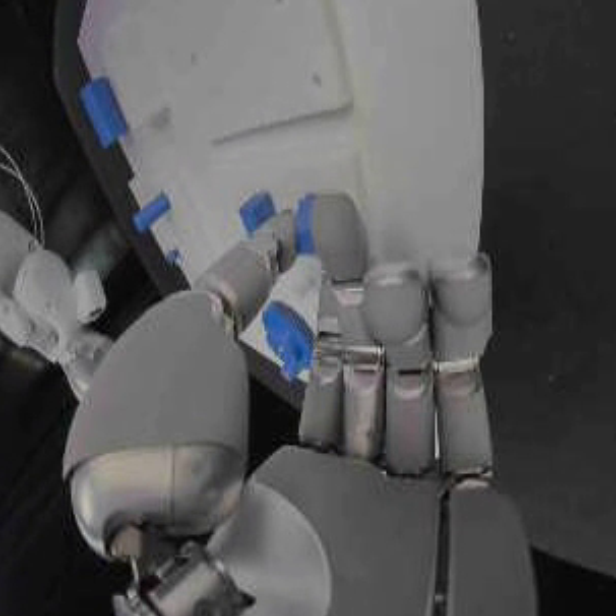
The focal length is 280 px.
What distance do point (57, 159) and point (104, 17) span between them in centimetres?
98.1

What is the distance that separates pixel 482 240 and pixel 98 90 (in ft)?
1.133

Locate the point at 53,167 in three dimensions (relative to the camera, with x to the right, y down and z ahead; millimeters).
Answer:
(-963, -417, 714)

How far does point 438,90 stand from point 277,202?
0.099 metres

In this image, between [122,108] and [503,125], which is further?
[122,108]

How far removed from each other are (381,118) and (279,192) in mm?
68

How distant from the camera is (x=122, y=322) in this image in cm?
112.7

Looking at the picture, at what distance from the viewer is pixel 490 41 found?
6.3cm

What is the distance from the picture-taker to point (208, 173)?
0.194 m

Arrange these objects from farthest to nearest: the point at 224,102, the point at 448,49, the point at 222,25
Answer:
the point at 224,102 → the point at 222,25 → the point at 448,49

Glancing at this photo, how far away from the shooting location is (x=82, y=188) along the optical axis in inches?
32.80

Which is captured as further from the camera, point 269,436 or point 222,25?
point 269,436

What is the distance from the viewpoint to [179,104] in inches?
6.34

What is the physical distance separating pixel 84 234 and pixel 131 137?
3.197 feet

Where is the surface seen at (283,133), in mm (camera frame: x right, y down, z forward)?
(-12, -74, 133)

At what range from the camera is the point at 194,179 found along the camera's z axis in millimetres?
212

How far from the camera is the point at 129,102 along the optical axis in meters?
0.190

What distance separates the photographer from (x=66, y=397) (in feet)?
3.445

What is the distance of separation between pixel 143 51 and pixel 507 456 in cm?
37.3

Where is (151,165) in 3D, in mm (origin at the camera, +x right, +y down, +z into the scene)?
(-168, -122, 251)

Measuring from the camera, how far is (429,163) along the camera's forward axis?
0.100 meters

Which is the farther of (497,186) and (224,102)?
(224,102)

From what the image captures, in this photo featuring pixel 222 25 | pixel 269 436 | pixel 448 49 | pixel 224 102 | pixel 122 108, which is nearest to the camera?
pixel 448 49
